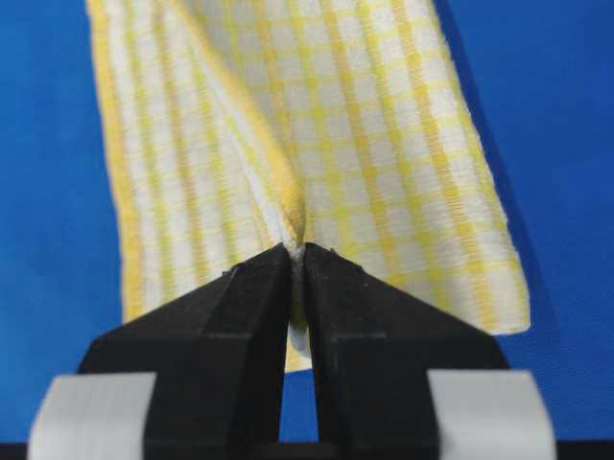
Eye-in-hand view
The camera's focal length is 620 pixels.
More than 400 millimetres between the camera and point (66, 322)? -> No.
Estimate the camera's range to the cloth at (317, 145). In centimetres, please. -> ~23.0 centimetres.
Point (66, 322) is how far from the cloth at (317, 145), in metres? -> ~0.114 metres.
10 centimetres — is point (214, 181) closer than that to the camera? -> No.
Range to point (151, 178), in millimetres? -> ~237 millimetres.
